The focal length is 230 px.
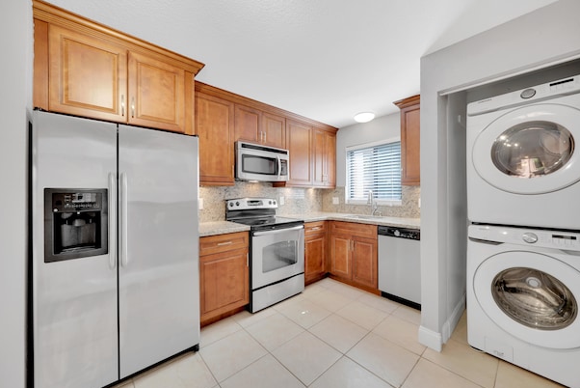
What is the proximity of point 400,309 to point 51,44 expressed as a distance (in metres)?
3.57

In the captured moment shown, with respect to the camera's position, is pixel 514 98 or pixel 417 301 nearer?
pixel 514 98

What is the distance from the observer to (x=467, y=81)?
164cm

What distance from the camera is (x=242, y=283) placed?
234 cm

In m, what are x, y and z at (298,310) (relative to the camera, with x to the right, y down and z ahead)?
(0.09, 1.26, 2.43)

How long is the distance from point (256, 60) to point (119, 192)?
57.9 inches

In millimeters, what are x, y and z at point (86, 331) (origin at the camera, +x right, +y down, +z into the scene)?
(-1234, 835, 1401)

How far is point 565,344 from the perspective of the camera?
51.7 inches

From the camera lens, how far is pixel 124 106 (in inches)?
67.0

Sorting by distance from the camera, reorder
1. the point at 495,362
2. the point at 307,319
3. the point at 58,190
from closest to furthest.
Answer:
the point at 58,190 < the point at 495,362 < the point at 307,319

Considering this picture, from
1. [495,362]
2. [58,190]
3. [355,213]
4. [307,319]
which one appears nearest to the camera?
[58,190]

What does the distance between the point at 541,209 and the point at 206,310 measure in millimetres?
2678

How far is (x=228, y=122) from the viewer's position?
8.69ft

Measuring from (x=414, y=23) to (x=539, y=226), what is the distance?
156 cm

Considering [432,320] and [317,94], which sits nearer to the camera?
[432,320]

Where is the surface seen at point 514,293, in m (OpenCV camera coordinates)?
(1.62, 0.72, 1.58)

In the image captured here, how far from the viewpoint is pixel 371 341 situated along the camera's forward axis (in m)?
1.90

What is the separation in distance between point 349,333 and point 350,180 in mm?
2414

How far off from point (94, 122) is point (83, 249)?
78 cm

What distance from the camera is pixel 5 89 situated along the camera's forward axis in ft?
3.70

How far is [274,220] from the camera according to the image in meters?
2.83

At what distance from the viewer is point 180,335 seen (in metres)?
1.75

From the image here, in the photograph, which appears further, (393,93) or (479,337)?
(393,93)
